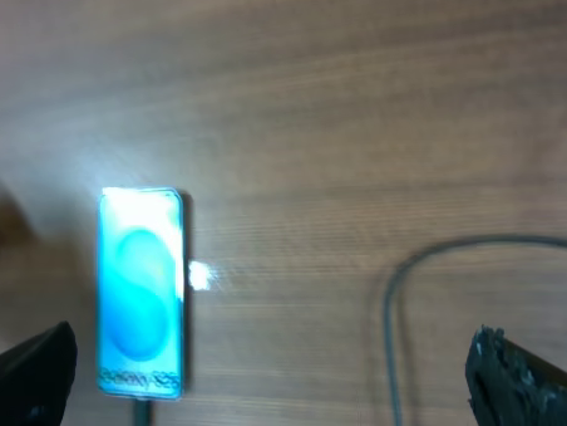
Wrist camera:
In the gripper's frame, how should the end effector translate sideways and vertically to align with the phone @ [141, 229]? 9.9 centimetres left, then 7.5 centimetres down
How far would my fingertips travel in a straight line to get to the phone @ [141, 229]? 23.0 centimetres
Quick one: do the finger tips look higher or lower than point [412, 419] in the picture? higher
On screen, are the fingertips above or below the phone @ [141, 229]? below
